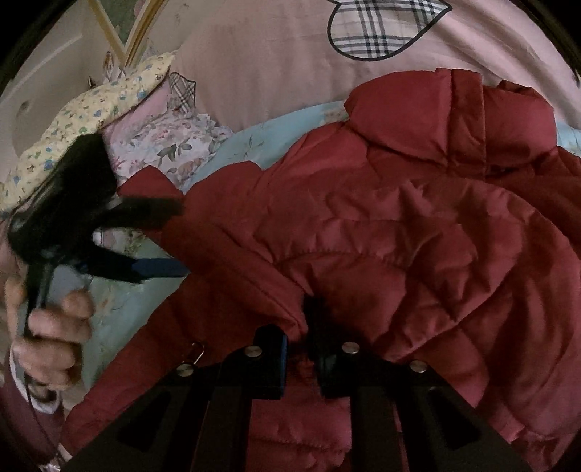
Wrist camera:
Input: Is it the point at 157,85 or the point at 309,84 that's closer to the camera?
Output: The point at 309,84
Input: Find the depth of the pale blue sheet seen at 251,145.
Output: Approx. 40.1 cm
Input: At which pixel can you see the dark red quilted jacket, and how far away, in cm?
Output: 418,225, 13.6 cm
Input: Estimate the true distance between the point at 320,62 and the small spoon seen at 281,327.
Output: No small spoon in view, so I can't say.
